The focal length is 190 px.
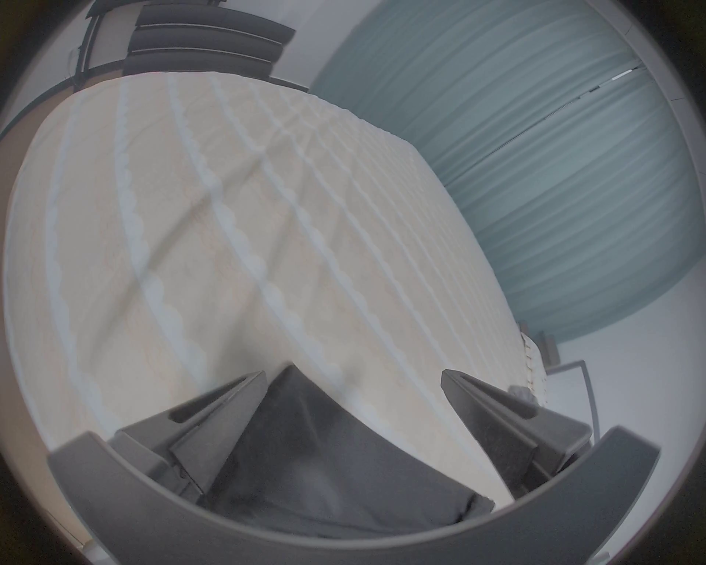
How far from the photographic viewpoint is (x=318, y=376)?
0.148 metres

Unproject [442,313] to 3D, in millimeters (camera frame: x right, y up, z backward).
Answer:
(163, -57, -324)

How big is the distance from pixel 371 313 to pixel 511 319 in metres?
1.198

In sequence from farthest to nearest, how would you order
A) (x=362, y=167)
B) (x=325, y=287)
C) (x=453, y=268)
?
1. (x=453, y=268)
2. (x=362, y=167)
3. (x=325, y=287)

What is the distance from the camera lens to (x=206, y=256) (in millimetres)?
120

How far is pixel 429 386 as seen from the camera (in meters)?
0.229

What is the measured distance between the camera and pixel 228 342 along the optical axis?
0.114 m

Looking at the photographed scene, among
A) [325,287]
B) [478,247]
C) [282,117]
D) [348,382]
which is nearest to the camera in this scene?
[348,382]

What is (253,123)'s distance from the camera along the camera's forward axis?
7.81 inches

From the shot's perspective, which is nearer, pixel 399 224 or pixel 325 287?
pixel 325 287

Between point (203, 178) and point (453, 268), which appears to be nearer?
point (203, 178)

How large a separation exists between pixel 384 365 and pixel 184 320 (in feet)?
0.610

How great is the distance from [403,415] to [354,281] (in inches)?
6.43

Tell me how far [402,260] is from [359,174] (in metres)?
0.181

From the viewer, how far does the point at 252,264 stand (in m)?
0.143

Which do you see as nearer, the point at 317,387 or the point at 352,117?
the point at 317,387

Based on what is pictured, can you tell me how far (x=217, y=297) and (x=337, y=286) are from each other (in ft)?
0.366

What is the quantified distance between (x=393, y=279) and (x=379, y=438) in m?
0.194

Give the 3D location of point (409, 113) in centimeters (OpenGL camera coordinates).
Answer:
(41.1, 122.5, -107.2)

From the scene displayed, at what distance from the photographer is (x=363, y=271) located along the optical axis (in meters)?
0.230

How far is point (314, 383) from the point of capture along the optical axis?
14.2 centimetres

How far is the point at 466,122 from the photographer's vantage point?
0.914m

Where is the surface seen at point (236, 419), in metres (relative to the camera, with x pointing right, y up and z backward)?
(-0.050, -0.059, -0.064)
